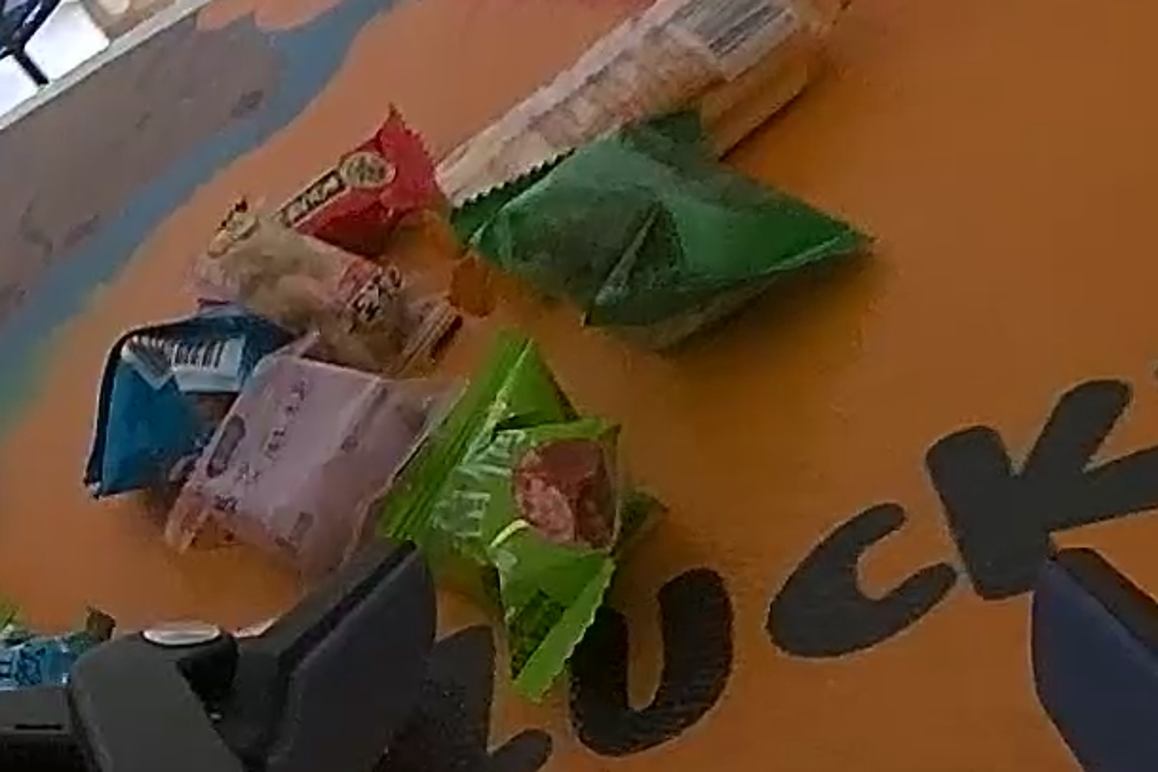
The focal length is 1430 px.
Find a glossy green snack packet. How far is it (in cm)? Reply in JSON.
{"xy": [641, 231], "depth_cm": 24.6}
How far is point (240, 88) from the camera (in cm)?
47.5
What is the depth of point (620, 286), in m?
0.24
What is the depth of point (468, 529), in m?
0.22
